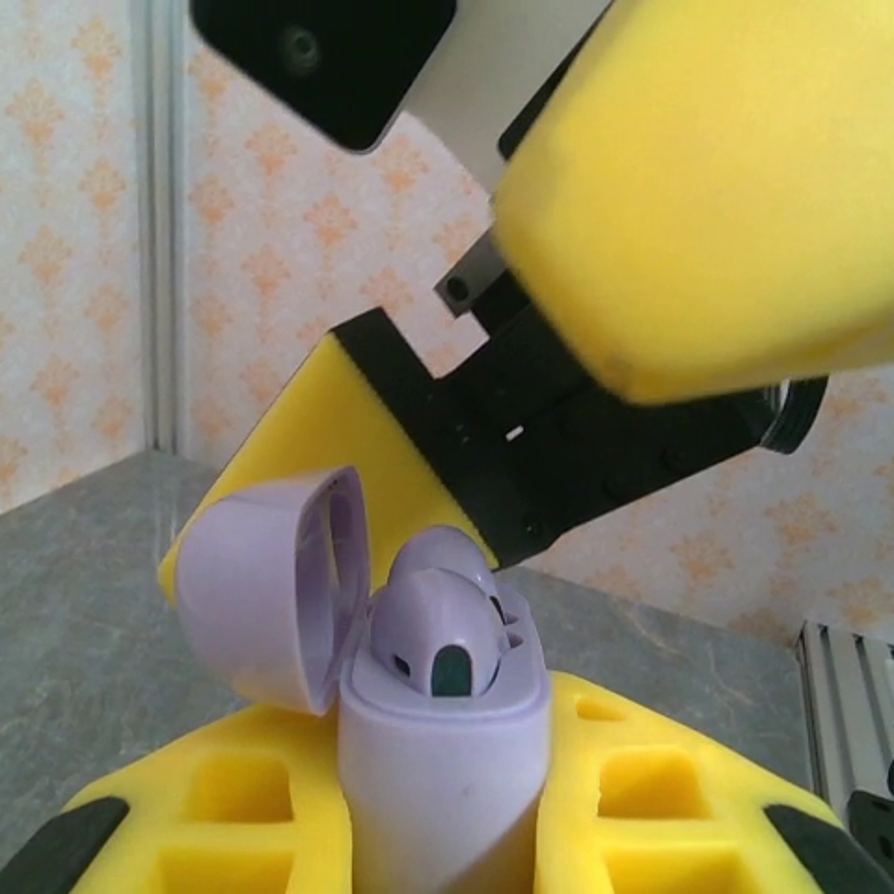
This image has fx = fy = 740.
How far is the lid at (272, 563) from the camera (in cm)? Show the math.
True size ≈ 2.0 cm
Endpoints: (272, 483), (272, 703)
Apparent size = 703 - 483 = 220 px
Depth = focal length × true size / apparent size = 740 × 2.0 / 220 = 6.7 cm
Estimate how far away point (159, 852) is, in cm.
5.4
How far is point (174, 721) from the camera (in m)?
0.47
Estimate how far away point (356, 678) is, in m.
0.07
